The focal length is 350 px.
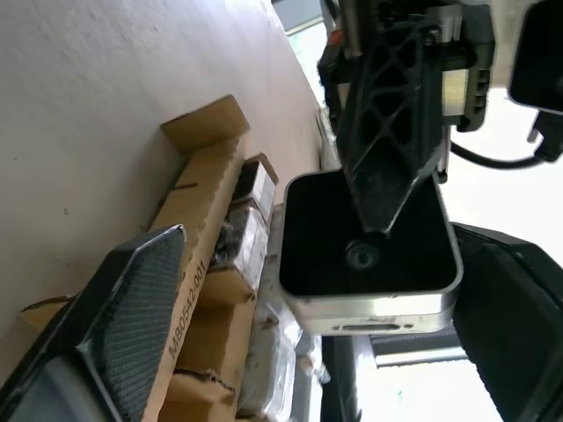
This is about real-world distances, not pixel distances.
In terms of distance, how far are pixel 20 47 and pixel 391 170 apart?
0.147 metres

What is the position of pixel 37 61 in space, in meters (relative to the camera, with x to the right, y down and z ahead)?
(-0.098, -0.060, 0.140)

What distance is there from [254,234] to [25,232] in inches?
3.95

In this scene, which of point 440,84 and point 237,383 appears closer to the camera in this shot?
point 440,84

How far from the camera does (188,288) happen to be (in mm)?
137

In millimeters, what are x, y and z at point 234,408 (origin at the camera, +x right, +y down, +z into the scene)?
(-18, 82, 142)

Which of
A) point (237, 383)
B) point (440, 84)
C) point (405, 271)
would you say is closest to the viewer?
point (405, 271)

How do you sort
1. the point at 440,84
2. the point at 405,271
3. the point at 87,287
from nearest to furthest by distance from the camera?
the point at 87,287, the point at 405,271, the point at 440,84

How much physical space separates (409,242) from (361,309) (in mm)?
21

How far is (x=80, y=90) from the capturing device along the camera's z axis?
15.7 cm

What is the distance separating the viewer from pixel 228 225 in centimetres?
18.4

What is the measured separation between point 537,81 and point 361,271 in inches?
3.90

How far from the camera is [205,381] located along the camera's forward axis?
123mm

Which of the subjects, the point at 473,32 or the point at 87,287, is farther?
the point at 473,32

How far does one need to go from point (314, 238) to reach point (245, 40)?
36.2 centimetres

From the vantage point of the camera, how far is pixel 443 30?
0.359 ft

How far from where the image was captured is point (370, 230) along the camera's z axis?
9.0 centimetres

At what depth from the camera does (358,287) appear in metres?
0.086

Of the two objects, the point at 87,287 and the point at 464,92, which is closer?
the point at 87,287

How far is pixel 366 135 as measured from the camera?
93 millimetres

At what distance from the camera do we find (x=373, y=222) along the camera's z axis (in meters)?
0.090

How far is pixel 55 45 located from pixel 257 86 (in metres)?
0.259

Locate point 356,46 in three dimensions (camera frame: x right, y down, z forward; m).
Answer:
(0.025, -0.051, 0.108)
